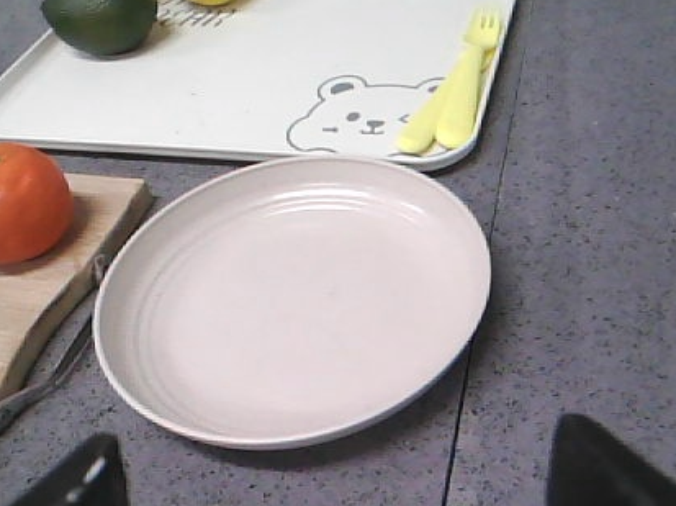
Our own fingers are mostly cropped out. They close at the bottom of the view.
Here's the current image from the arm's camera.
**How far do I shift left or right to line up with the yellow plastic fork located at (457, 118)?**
7.3 centimetres to the right

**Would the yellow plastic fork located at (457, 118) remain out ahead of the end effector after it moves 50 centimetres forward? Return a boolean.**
false

